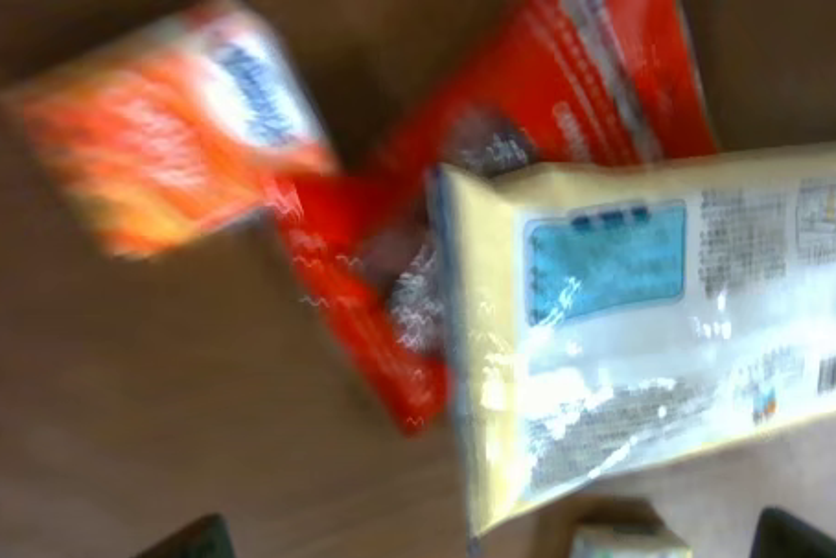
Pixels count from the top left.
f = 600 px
Horizontal side of the fingertips where the orange pack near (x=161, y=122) appears: left
For horizontal centring in the image, the red snack bag near (x=575, y=91) has to move to the left.
